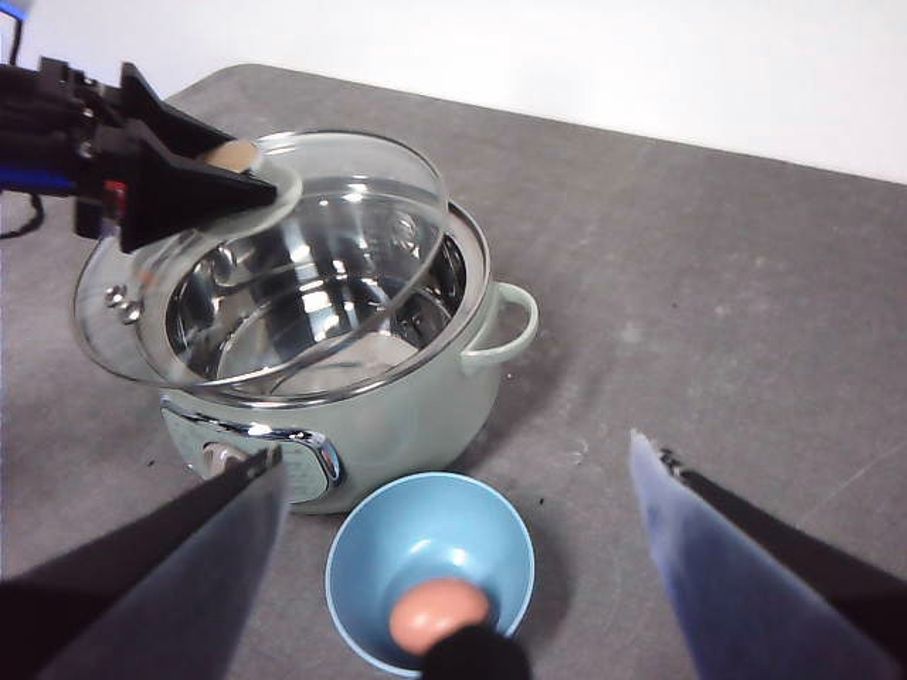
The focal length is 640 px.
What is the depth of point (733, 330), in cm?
55.6
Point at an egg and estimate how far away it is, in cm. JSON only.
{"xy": [432, 614], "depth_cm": 36.7}
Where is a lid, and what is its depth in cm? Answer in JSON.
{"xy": [271, 255], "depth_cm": 49.1}
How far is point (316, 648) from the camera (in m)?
0.392
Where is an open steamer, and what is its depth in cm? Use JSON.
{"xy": [413, 398], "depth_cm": 38.0}
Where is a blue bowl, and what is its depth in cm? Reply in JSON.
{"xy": [370, 581], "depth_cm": 39.9}
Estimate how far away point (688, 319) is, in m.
0.570
